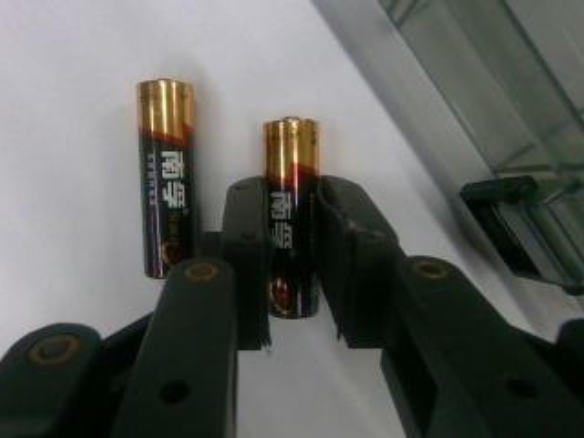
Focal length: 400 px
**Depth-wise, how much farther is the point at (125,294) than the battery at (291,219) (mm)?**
21 mm

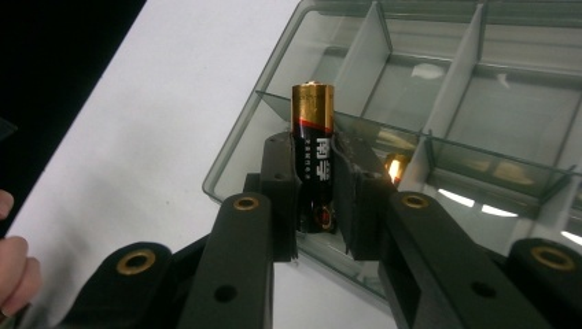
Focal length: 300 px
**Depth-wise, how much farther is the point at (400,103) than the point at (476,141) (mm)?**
25 mm

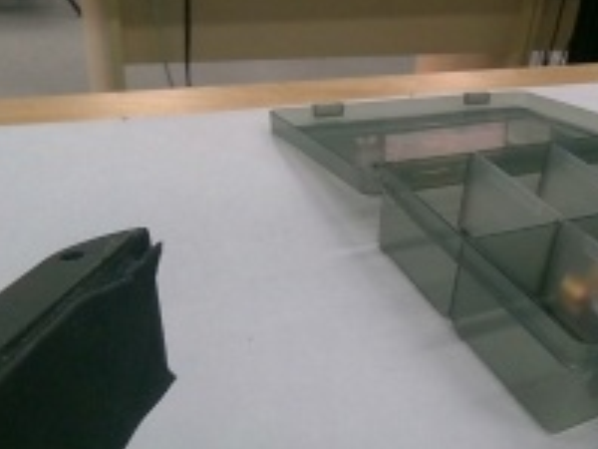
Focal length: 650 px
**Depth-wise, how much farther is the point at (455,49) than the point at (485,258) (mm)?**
1544 mm

